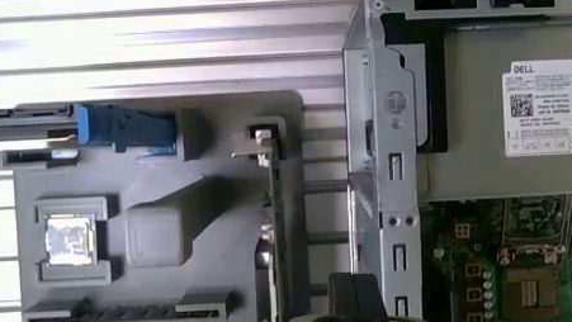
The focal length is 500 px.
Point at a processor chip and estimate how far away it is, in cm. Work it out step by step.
Position in the image: (70, 237)
Edge pixels: (46, 240), (95, 240)
Span in the image = 95 - 46 = 49 px
Physical span ≈ 3.6 cm
Depth = focal length * physical span / span in the image = 500 * 3.6 / 49 = 36.7 cm
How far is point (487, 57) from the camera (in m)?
0.223
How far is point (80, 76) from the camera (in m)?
0.377
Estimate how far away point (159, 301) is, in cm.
37.3
